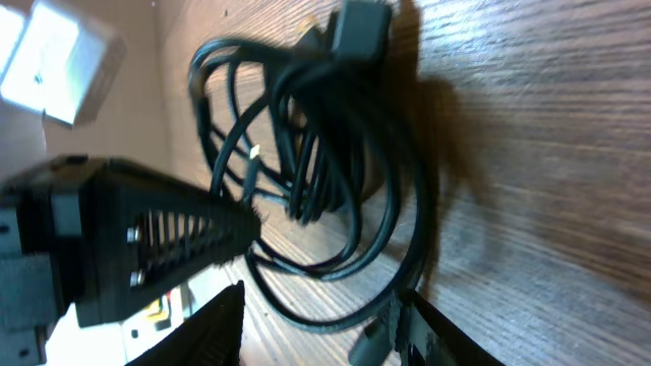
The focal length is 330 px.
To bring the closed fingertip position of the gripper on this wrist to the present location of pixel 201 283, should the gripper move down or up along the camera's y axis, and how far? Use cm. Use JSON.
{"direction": "down", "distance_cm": 14.5}

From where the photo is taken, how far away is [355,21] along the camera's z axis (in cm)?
12.8

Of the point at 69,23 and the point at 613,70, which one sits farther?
the point at 69,23

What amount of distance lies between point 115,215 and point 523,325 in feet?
0.512

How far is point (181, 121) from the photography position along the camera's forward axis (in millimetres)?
564

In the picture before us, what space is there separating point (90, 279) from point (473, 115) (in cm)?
16.1

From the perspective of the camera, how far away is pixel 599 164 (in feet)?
0.276

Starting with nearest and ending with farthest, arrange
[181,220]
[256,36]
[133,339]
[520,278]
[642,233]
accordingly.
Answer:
1. [642,233]
2. [520,278]
3. [181,220]
4. [256,36]
5. [133,339]

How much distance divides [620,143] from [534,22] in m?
0.040

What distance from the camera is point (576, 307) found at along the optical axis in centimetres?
9.2

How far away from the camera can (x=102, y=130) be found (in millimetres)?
679

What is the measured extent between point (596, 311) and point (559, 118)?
0.176 ft

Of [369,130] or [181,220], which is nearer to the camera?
[369,130]

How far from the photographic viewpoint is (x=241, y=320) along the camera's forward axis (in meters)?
0.095

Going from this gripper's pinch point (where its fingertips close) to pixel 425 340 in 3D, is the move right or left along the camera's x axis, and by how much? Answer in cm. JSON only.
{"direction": "right", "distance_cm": 2.2}

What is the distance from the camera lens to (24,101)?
0.379ft

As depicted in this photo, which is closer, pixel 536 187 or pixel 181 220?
pixel 536 187

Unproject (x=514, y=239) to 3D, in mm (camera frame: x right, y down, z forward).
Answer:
(62, 18, 105)

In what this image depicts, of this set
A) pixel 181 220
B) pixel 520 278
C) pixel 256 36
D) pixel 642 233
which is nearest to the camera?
pixel 642 233

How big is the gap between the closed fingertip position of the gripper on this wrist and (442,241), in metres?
0.060

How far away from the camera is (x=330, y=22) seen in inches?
5.45

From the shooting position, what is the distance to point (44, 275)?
0.111 metres

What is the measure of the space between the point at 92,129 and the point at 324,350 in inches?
27.09

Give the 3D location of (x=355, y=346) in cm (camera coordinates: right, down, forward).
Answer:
(1.5, 7.5, 15.1)

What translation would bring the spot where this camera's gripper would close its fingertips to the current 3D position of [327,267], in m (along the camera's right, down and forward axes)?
(0.003, 0.010, 0.077)

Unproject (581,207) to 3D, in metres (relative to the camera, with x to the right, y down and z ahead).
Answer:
(0.070, 0.007, 0.089)
